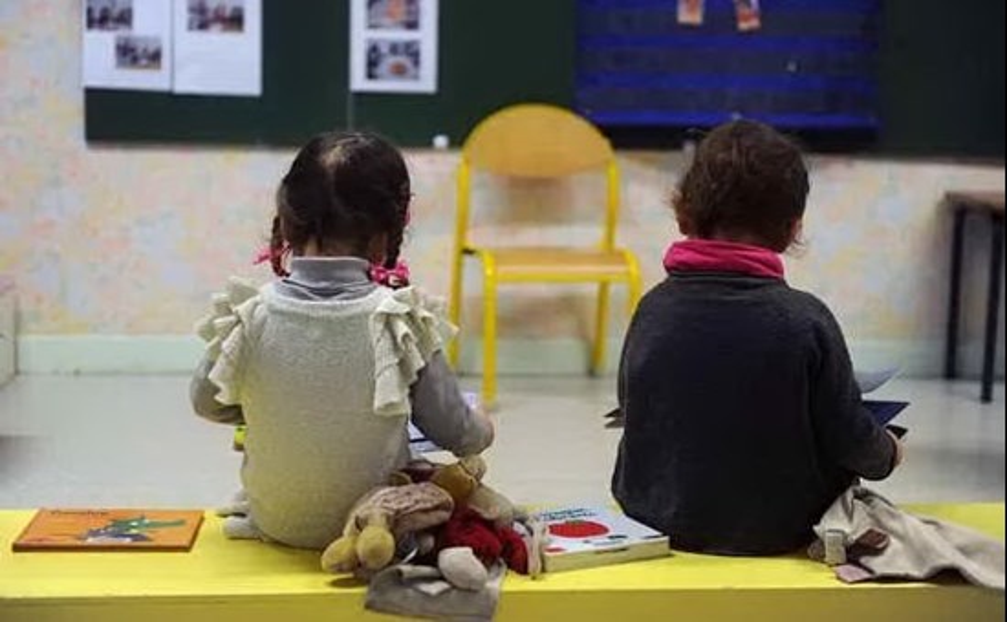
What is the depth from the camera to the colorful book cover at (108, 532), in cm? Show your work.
Opposite edges: (22, 530), (199, 529)
Physical size across the line of sight ≈ 30.7 cm
Size in pixels = √((199 - 22)² + (530 - 529)²) = 177 px
Focal length ≈ 3020 px
Distance from the camera = focal length × physical size / size in pixels = 3020 × 30.7 / 177 = 523.8 cm
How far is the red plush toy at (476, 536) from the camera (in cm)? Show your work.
Opposite edges: (438, 530), (528, 556)
Physical size across the line of sight ≈ 15.0 cm
Size in pixels = √((528 - 438)² + (556 - 530)²) = 94 px
Distance from the camera = focal length × physical size / size in pixels = 3020 × 15.0 / 94 = 481.9 cm
